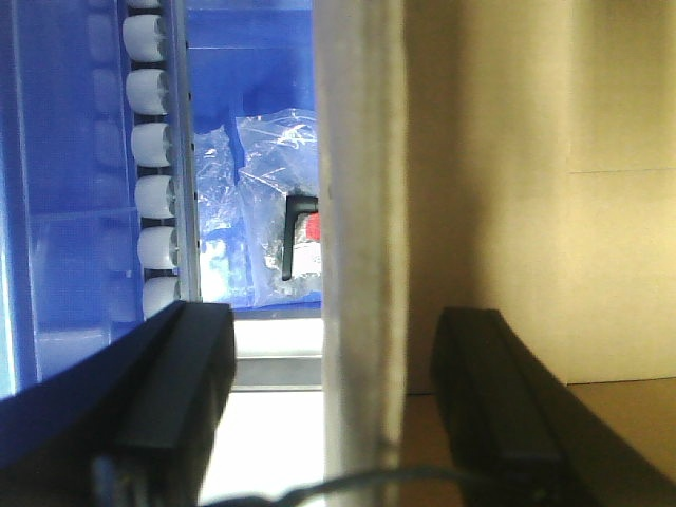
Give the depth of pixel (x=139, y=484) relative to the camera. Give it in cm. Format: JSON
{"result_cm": 7.3}
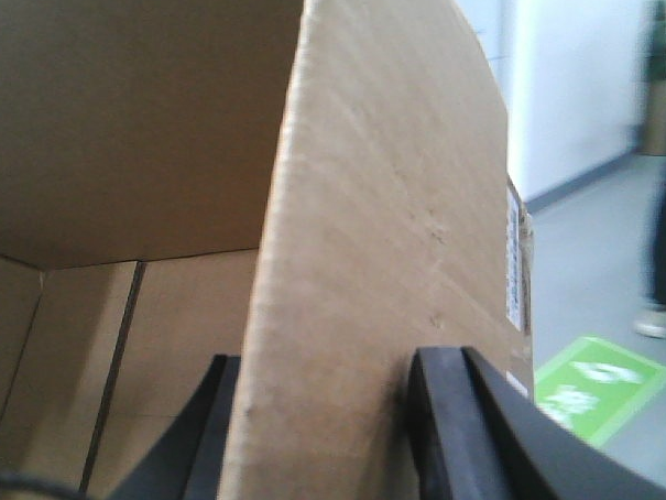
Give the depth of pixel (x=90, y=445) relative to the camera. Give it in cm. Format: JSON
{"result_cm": 38.2}
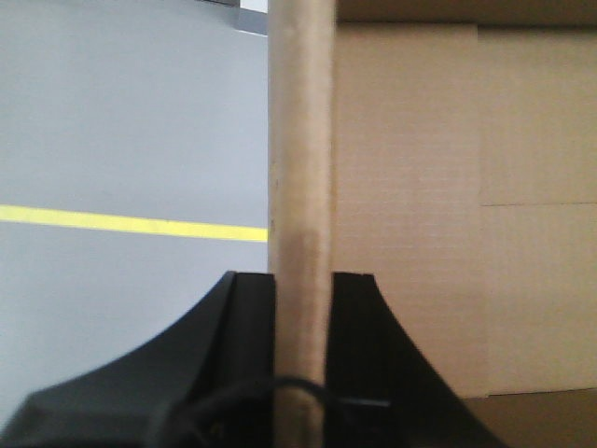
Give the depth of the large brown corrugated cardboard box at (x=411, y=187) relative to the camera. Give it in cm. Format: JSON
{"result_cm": 30.7}
